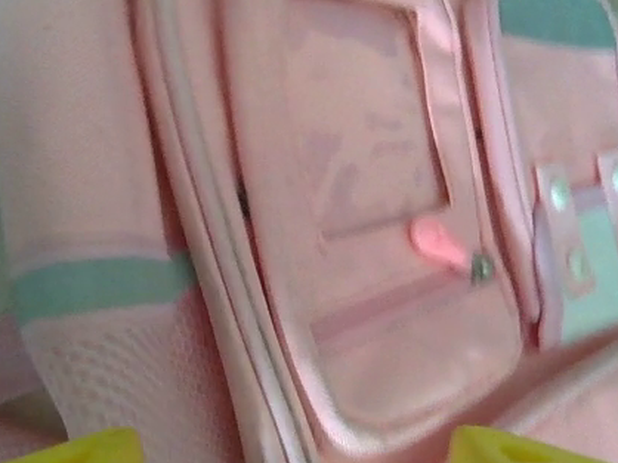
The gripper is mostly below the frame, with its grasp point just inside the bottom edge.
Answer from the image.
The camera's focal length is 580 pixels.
Query: Find the gripper displacement, left-right and up-down in the camera view, that aligns it with the backpack at 342,167. Give it in centimetres.
Result: 1.5cm right, then 1.1cm up
Query: How far must I push the gripper forward so the fingertips line up with the backpack at 342,167 in centimetres?
Result: 10.7cm
